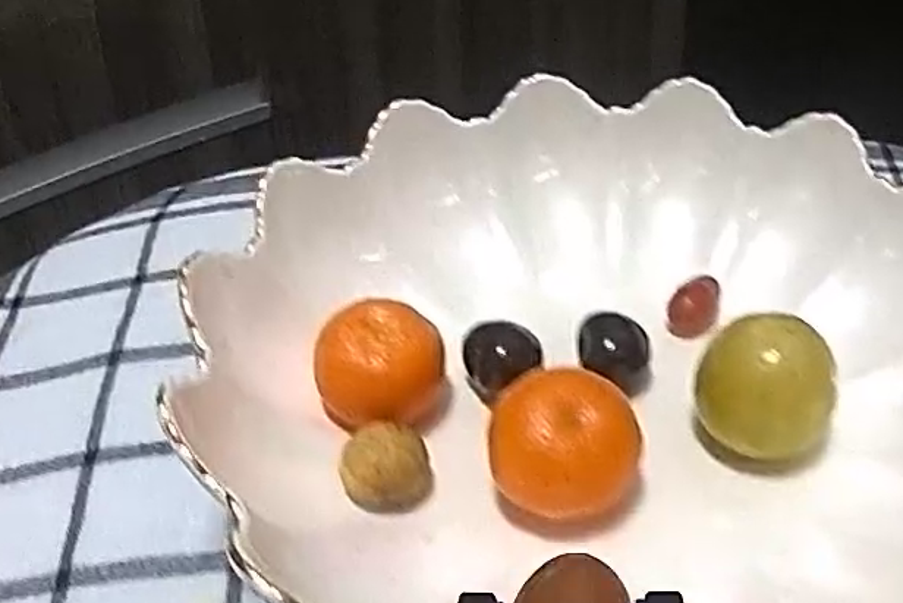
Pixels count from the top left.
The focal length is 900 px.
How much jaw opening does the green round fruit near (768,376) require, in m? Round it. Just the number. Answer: 0.05
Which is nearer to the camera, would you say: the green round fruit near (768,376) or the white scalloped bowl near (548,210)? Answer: green round fruit
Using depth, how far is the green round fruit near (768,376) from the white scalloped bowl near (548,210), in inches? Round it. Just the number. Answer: 5
